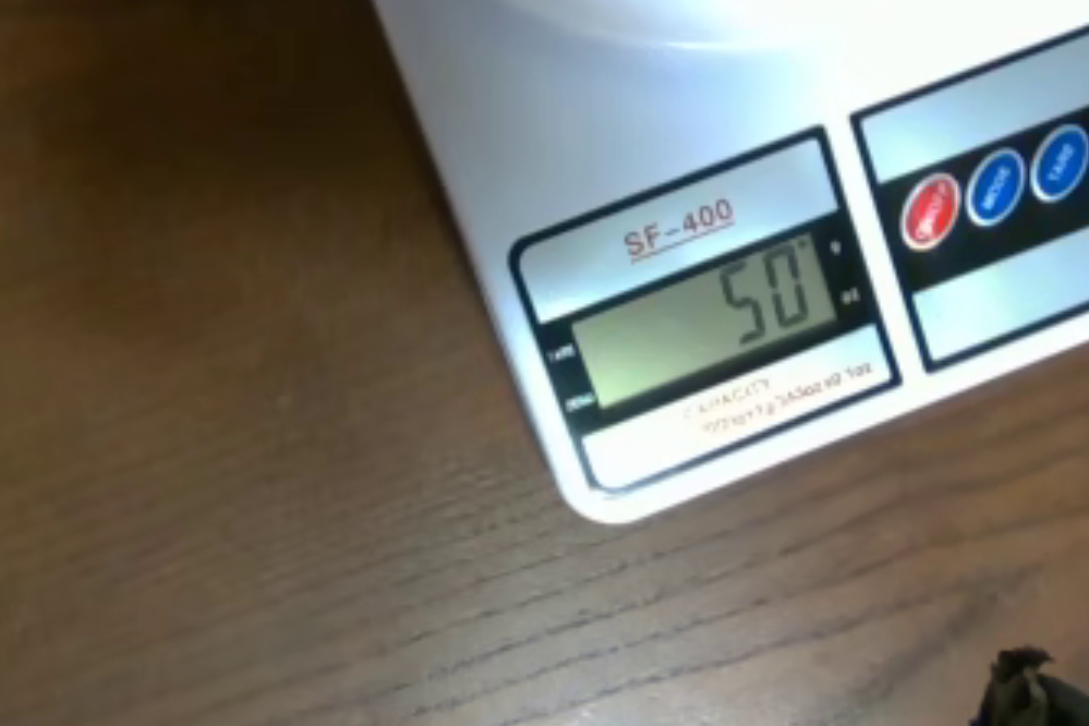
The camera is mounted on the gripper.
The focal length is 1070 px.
Prompt: To place the display at the scale at (x=825, y=161), would a person move it down or up in the picture?
Response: up

Prompt: Is the display narrow enough to be grasped by fingers that can open only to 0.03 m? Answer yes or no.
Response: yes

